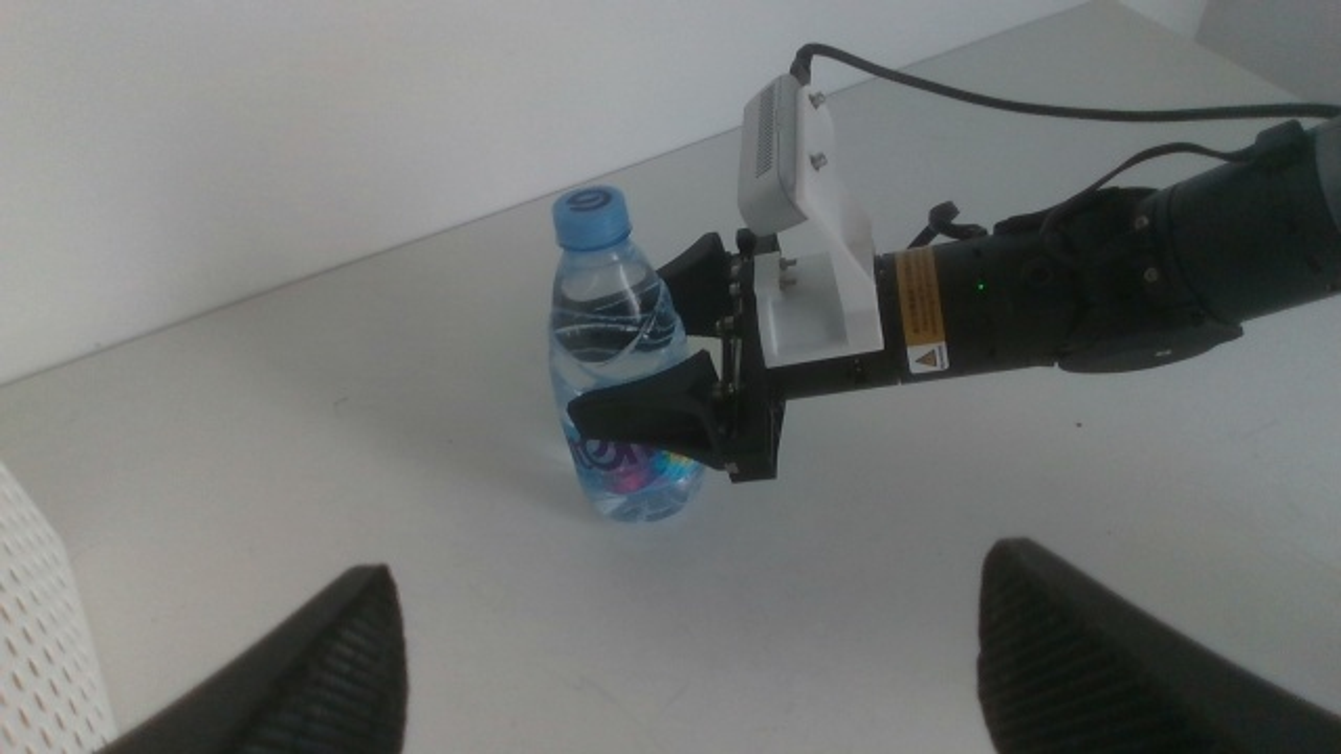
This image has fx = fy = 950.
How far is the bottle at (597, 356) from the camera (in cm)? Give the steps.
Real span ≈ 6.0 cm
Edges: (549, 363), (686, 345)
Span in the image = sqrt((686 - 549)^2 + (363 - 345)^2) = 138 px
Distance from the camera = focal length * real span / span in the image = 950 * 6.0 / 138 = 41.3 cm
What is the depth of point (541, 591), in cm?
46.6
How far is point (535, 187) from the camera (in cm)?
67.7
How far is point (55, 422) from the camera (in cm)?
56.0
